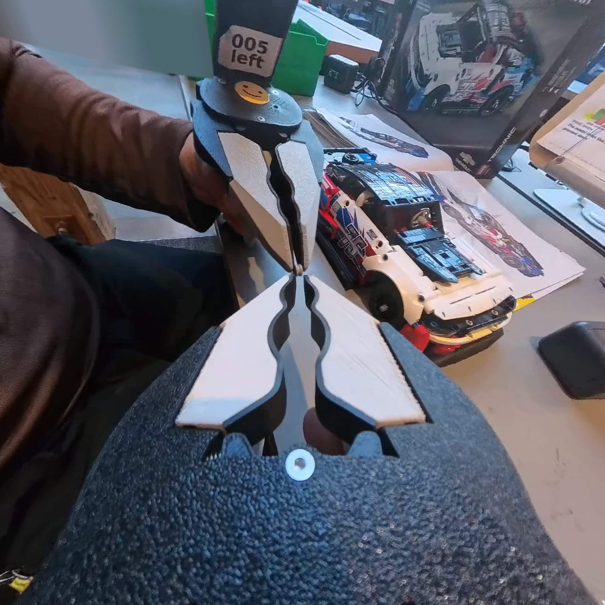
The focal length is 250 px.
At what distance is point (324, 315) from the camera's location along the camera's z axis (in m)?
0.101

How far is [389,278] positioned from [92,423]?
0.285 m

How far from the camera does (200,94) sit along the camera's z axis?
0.558 feet

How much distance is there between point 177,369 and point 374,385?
60 millimetres

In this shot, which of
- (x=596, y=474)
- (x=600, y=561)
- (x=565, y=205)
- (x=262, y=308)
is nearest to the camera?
(x=262, y=308)

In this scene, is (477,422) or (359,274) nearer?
(477,422)

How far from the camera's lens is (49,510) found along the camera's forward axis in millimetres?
186

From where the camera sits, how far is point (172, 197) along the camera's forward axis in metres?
0.266

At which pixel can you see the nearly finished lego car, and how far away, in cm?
(409, 249), 23.2 cm

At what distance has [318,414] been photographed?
0.255ft

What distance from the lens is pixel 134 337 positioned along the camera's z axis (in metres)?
0.317

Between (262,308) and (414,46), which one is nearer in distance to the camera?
(262,308)

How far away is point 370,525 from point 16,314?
27.1 centimetres

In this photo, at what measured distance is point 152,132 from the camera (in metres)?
0.238

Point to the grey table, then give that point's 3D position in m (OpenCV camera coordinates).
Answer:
(548, 466), at (0.187, 0.124, 0.192)

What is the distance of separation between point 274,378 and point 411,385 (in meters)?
0.040

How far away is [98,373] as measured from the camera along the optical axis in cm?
26.2

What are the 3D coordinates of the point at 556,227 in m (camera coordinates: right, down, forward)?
(0.443, -0.131, 0.442)

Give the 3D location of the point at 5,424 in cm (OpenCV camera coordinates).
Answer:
(-20.5, 8.4, 17.5)
